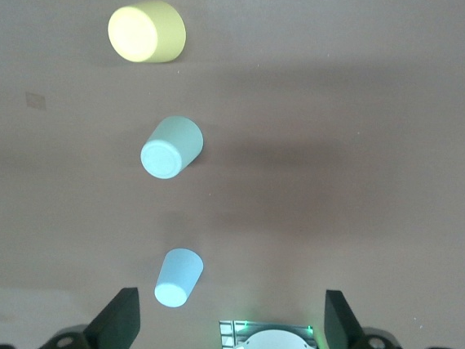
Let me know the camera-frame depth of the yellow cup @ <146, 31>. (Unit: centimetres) 34.6 cm
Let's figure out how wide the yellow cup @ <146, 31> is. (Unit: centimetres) 6.5 cm
